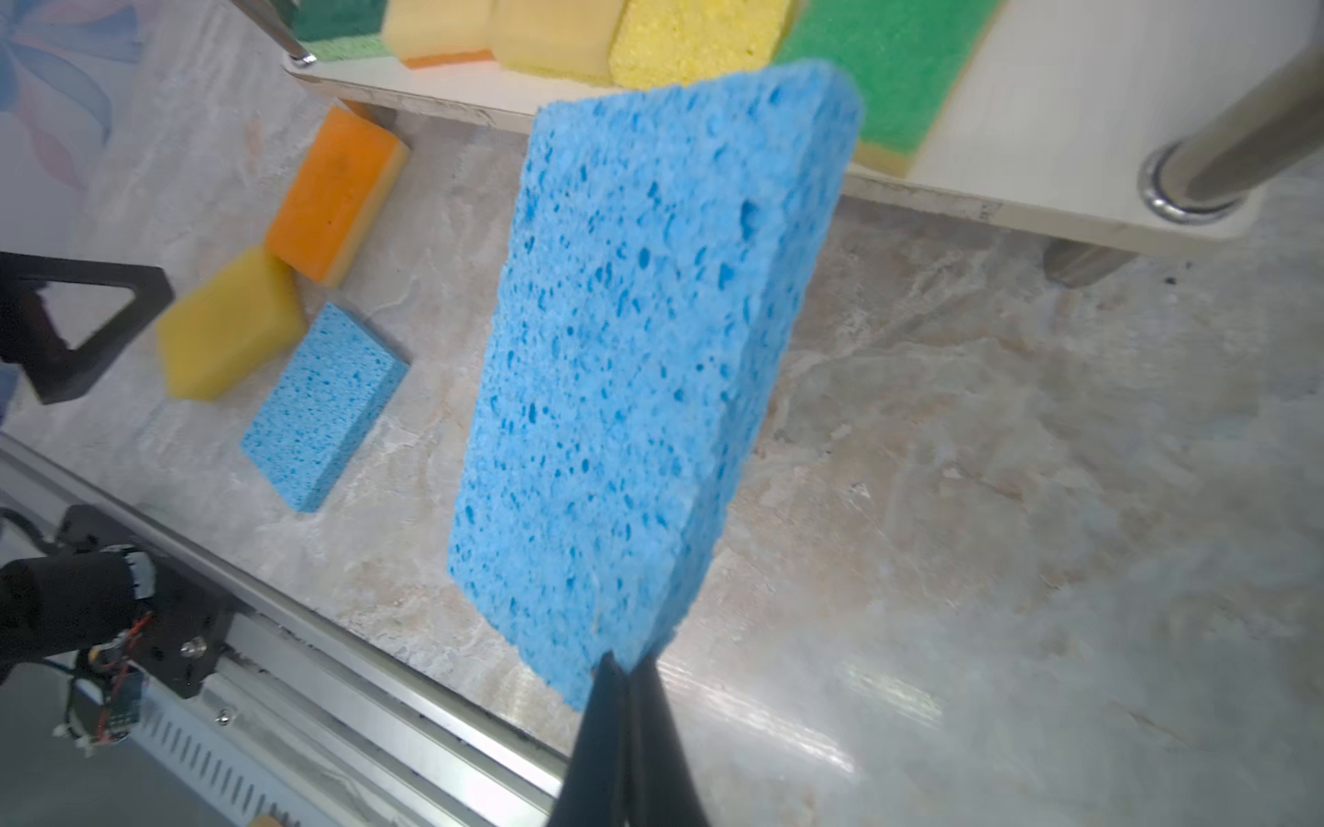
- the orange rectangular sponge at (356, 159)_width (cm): 7
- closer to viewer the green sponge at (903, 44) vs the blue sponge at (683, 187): blue sponge
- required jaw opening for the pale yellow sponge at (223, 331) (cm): 7
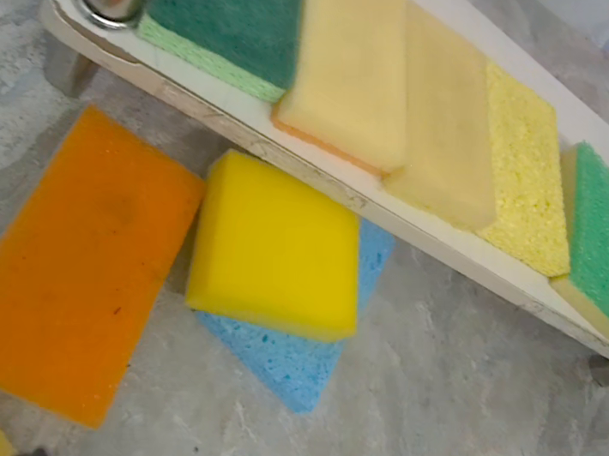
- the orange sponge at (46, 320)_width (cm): 7
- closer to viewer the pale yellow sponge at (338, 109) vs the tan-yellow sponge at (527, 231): pale yellow sponge
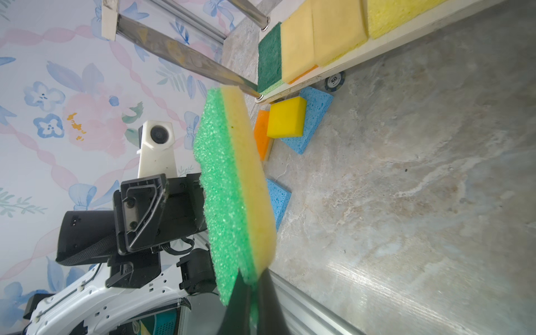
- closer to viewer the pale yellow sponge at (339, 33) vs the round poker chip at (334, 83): pale yellow sponge
